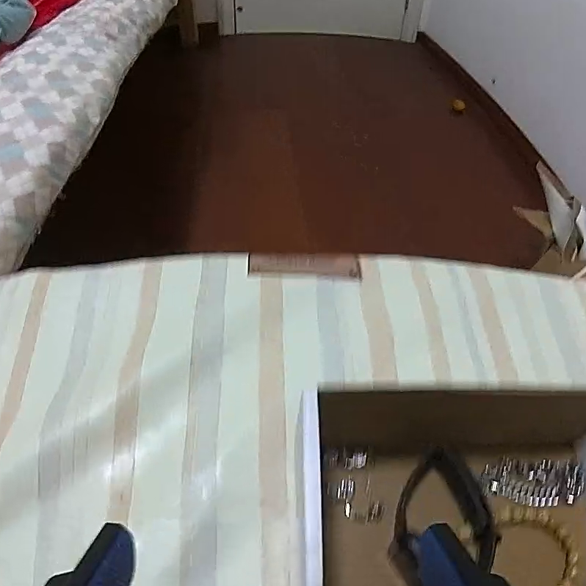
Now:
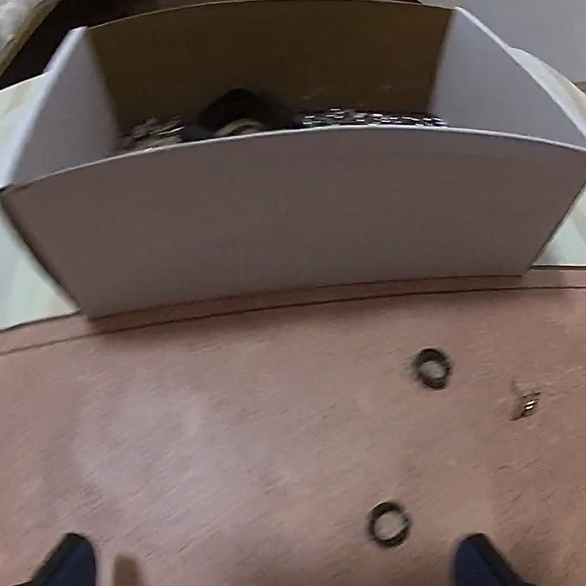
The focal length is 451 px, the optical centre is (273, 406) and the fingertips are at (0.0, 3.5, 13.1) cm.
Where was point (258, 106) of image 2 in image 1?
[455, 479]
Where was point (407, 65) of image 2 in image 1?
[573, 421]
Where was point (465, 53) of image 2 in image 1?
out of view
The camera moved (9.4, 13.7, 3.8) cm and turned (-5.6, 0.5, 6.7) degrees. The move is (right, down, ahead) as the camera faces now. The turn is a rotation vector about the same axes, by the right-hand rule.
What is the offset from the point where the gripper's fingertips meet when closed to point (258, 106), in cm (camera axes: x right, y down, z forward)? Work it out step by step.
Match in image 1: (455, 479)
Lens distortion: too large to triangulate
Estimated depth ≈ 17.2 cm
Right of the camera ≈ -0.7 cm
Down from the camera ≈ -13.7 cm
From the fingertips = (right, down, depth) - fingertips = (-0.7, -13.7, 17.2) - (0.0, 3.5, 13.1) = (-0.7, -17.2, 4.1) cm
Is that point where the fingertips would close? no
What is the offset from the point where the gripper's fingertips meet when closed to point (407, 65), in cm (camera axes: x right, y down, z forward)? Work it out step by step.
Match in image 1: (573, 421)
Lens distortion: too large to triangulate
Estimated depth ≈ 16.8 cm
Right of the camera ≈ 6.7 cm
Down from the camera ≈ -16.9 cm
From the fingertips = (right, down, depth) - fingertips = (6.7, -16.9, 16.8) - (0.0, 3.5, 13.1) = (6.7, -20.4, 3.7) cm
Is that point where the fingertips would close? no
